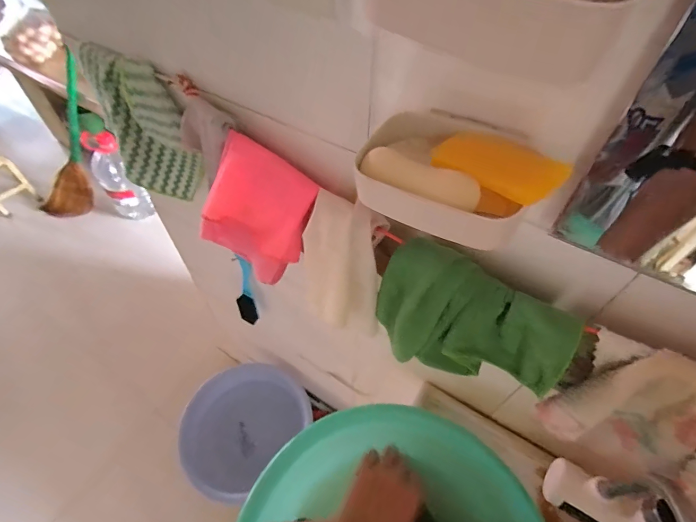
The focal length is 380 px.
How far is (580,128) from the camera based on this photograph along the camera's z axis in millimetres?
254

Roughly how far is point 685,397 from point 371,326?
0.278 meters

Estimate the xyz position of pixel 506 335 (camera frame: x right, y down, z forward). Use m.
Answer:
(0.147, 0.069, 0.356)

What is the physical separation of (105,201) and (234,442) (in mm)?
1415

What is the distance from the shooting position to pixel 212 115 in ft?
1.426

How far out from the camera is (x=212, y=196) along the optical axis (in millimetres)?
437

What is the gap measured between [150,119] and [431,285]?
1.350ft

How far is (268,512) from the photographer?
44.0cm

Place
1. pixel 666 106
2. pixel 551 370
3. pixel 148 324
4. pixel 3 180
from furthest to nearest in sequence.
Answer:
pixel 3 180
pixel 148 324
pixel 666 106
pixel 551 370

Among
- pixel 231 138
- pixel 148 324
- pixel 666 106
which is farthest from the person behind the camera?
pixel 148 324

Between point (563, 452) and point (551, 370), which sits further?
point (563, 452)

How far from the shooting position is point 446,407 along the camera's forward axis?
2.091 feet

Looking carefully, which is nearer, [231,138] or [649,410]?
[649,410]

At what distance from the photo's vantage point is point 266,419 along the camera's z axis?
1.091 metres

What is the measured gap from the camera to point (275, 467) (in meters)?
0.456

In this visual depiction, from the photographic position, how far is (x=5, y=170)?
1.815m

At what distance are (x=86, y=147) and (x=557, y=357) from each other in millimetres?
2074

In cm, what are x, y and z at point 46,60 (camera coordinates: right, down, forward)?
(-135.3, -90.3, 172.5)

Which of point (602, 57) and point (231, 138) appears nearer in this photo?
point (602, 57)

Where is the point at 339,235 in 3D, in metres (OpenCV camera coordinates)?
(-0.008, -0.026, 0.383)

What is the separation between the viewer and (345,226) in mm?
380

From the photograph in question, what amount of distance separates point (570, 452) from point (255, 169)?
0.524m

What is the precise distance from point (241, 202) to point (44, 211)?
200.7cm
